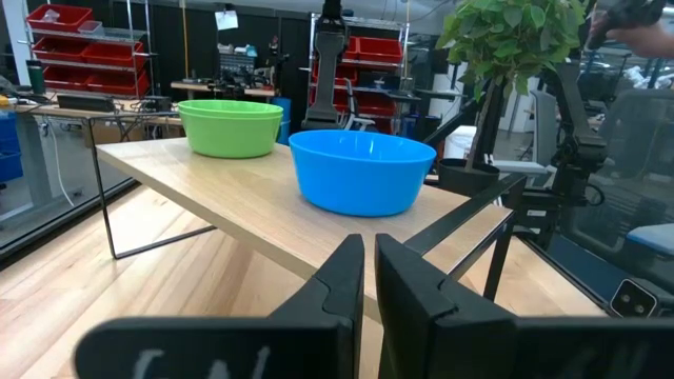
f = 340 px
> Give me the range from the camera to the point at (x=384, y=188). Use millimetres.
239mm
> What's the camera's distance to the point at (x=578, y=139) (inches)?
30.9in
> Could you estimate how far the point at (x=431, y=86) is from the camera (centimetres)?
420.6cm
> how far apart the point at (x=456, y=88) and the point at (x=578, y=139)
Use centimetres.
357.1cm
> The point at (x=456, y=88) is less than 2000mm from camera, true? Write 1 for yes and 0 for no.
0
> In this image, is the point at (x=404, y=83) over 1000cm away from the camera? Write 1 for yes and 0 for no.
0
